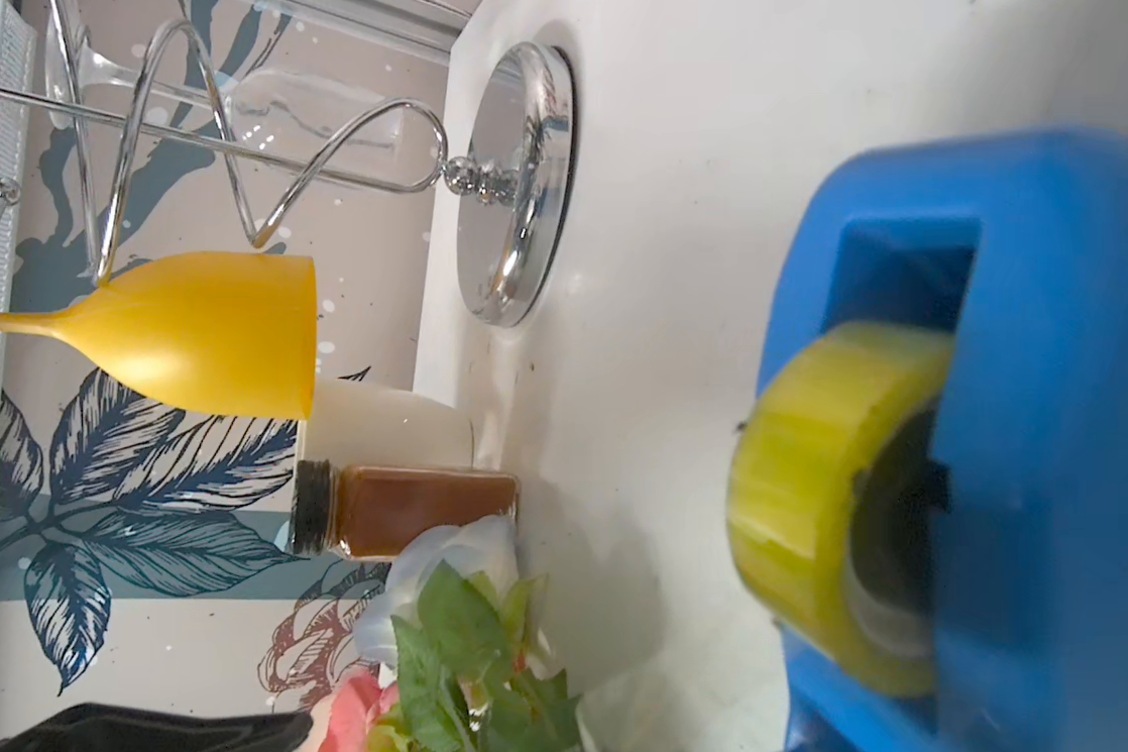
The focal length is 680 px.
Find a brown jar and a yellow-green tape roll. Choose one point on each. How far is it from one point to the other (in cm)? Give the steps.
Brown jar: at (362, 512), depth ≈ 32.2 cm
Yellow-green tape roll: at (847, 406), depth ≈ 8.4 cm
Gap in the image plane ≈ 15.0 cm
Depth gap = 32.2 - 8.4 = 23.8 cm
Total distance = sqrt(gap in the image plane^2 + depth gap^2) = sqrt(15.0^2 + 23.8^2) = 28.1 cm
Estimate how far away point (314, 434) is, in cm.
38.2
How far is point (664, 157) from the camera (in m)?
0.252
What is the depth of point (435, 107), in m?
0.688
